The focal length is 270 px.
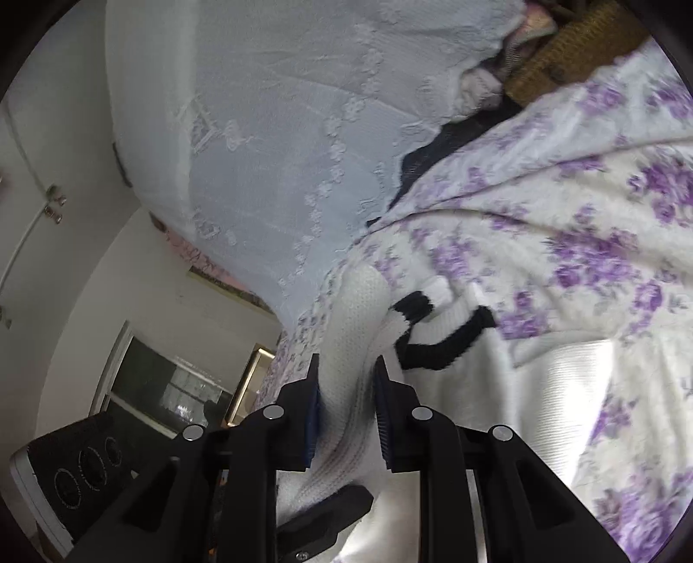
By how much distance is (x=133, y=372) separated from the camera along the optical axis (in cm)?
143.4

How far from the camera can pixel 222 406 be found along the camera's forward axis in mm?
1679

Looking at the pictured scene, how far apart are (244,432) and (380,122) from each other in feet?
1.670

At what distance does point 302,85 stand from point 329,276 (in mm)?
520

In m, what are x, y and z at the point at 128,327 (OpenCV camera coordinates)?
(-1.601, 0.235, 1.446)

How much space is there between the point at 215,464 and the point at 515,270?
0.213 meters

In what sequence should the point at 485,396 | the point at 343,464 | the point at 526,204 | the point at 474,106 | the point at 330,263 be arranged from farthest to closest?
the point at 330,263 > the point at 474,106 > the point at 526,204 > the point at 485,396 > the point at 343,464

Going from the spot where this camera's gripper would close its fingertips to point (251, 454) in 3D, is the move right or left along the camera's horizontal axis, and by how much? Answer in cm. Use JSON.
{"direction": "left", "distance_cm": 2.6}

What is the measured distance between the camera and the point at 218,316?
1.731 meters

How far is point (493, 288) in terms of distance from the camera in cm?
19.3

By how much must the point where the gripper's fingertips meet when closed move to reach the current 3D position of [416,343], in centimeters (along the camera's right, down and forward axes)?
(6.4, 1.0, 11.5)

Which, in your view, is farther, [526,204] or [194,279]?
[194,279]

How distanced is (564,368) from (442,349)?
0.385ft

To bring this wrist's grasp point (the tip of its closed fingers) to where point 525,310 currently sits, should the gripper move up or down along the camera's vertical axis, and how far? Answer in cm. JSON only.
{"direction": "up", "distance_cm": 2.6}

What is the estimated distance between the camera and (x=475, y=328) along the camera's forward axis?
171 mm

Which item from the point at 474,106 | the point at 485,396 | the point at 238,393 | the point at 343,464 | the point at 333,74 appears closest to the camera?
the point at 343,464

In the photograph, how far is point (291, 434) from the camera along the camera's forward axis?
2.83 inches

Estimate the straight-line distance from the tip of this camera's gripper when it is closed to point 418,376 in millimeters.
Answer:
114

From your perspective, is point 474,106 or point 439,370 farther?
point 474,106

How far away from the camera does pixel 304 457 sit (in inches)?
2.54

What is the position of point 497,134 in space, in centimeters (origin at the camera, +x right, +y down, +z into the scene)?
(16.3, -17.6, 21.8)

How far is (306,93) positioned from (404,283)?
406 mm

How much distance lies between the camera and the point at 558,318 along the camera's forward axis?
124 mm

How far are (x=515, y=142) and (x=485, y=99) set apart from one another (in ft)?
0.711

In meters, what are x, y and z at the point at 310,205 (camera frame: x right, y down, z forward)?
(-0.100, -0.235, 0.672)

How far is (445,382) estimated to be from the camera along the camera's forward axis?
0.187m
